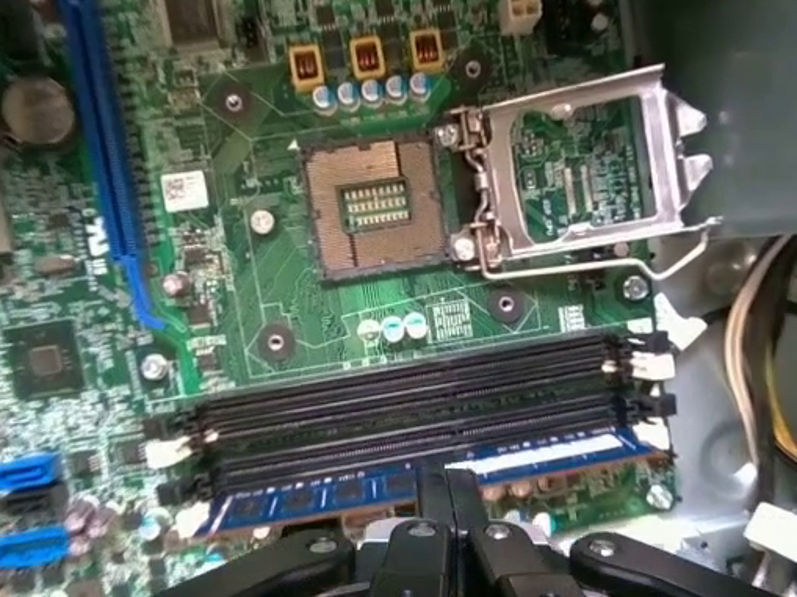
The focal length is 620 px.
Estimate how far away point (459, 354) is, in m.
0.199
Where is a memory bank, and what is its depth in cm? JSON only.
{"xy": [401, 408], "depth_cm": 19.7}
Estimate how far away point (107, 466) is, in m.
0.197
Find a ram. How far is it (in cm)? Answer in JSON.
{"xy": [384, 486], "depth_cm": 18.6}
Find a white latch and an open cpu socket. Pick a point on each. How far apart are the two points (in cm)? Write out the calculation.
White latch: at (653, 433), depth ≈ 19.1 cm
Open cpu socket: at (371, 206), depth ≈ 19.4 cm
Difference across the image ≈ 11.3 cm
Depth difference = 19.4 - 19.1 = 0.3 cm
Total distance = √(difference across the image² + depth difference²) = √(11.3² + 0.3²) = 11.3 cm
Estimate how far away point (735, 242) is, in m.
0.210
